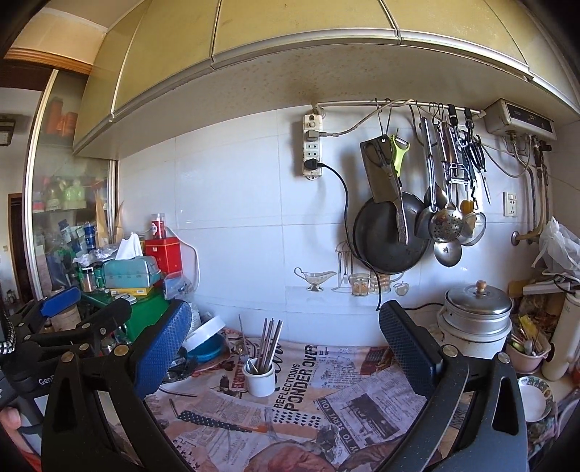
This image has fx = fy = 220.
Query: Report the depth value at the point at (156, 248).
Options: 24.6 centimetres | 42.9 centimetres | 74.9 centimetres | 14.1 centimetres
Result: 74.9 centimetres
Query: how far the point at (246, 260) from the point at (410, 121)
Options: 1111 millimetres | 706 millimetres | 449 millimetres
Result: 706 millimetres
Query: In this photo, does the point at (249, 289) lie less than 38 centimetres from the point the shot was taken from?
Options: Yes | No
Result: No
